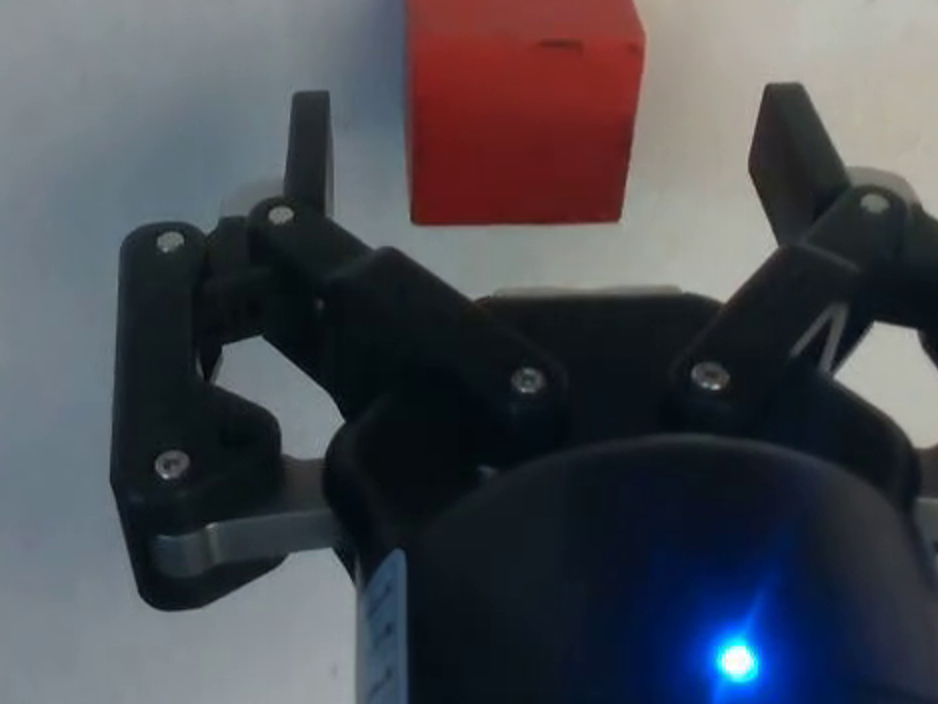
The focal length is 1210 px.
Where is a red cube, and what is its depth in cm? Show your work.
Position in the image: (521, 69)
Endpoints: (406, 79), (642, 75)
Size in pixels = sqrt((642 - 406)**2 + (79 - 75)**2) = 236 px
True size ~ 4.9 cm
Depth = focal length * true size / size in pixels = 1210 * 4.9 / 236 = 25.1 cm
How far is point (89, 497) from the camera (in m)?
0.414
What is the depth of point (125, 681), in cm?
48.7
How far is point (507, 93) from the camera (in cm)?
25.5
